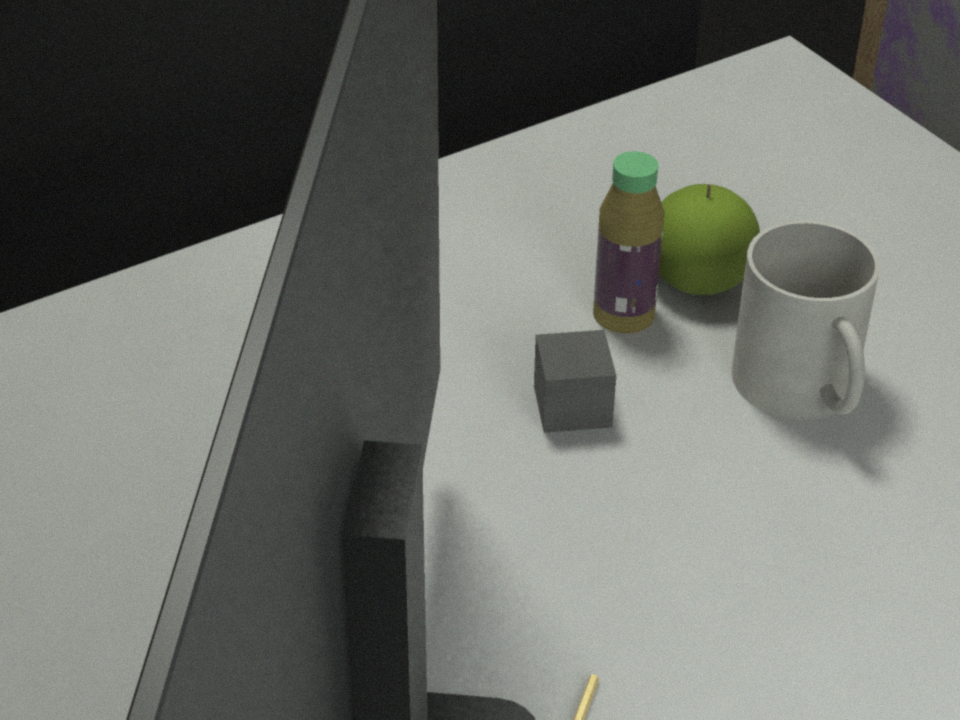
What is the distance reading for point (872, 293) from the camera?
1126mm

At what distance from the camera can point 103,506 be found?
1.11m

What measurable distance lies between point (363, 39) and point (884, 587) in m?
0.55

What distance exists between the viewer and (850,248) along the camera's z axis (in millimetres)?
1163

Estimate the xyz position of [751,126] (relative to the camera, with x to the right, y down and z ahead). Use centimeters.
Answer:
(22.1, -19.0, 143.5)

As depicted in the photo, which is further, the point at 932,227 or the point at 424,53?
the point at 932,227

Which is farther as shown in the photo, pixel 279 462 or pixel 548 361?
pixel 548 361

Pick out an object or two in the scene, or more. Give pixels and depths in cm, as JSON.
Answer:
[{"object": "cube", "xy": [574, 381], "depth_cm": 113.4}]

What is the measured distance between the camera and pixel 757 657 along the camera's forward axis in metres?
1.02

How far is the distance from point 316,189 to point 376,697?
0.898 ft

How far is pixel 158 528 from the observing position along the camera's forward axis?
3.586ft

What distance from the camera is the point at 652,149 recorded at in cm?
140.9

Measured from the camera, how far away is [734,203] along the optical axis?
1234 millimetres

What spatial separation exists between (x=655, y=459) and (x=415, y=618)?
39.9 centimetres

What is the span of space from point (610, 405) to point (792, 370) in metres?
0.12

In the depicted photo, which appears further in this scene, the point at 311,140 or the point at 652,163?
the point at 652,163

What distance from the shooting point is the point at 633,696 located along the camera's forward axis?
3.274 ft

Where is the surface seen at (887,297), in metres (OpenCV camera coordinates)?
(0.293, -0.045, 1.270)
